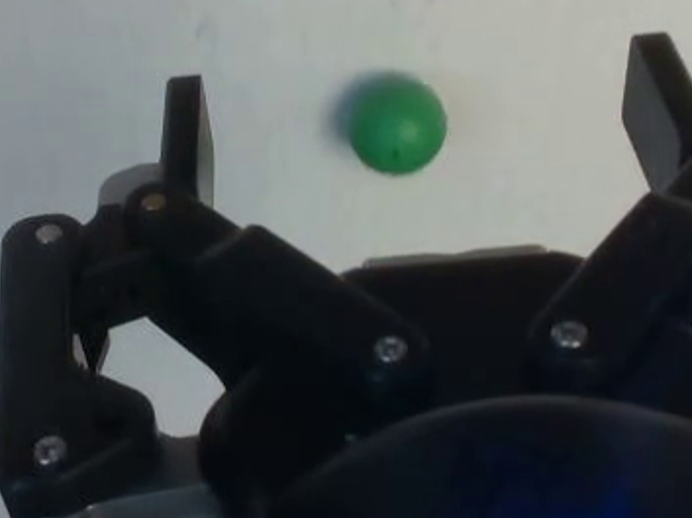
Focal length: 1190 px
Input: In the actual world, the ball @ column 395, row 126 is how far from the spot at pixel column 249, row 38?
Output: Roughly 2.9 in.
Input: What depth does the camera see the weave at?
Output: No weave in this image.
